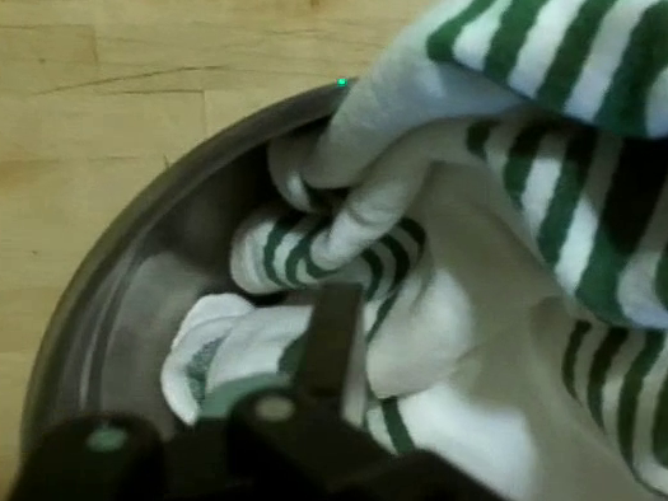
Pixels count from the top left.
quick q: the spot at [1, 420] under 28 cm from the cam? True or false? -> False.
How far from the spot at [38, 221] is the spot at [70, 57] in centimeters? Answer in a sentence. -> distance from the spot at [70, 57] to the spot at [38, 221] is roughly 6.0 cm
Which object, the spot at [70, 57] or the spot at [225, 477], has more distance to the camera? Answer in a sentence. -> Of the pair the spot at [70, 57] and the spot at [225, 477], the one farther out is the spot at [70, 57].
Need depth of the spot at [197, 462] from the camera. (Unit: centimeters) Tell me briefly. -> The scene depth at the spot at [197, 462] is 11.6 cm.
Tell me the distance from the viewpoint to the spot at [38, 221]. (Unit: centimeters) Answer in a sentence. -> Along the camera's viewing axis, the spot at [38, 221] is 34.8 cm out.
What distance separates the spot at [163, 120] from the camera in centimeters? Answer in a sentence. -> From the look of it, the spot at [163, 120] is 34.0 cm from the camera.
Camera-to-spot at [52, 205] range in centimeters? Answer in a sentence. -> From the viewpoint of this photo, the spot at [52, 205] is 34.7 cm away.
